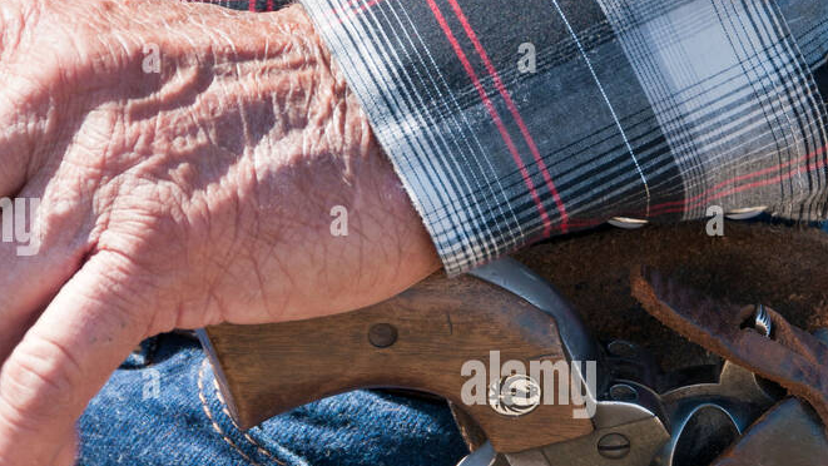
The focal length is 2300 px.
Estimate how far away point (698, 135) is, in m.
0.628
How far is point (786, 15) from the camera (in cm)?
62.5
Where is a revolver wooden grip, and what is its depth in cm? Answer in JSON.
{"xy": [407, 358], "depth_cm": 64.2}
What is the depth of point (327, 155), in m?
0.610
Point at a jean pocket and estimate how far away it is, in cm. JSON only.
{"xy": [353, 457], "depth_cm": 67.3}
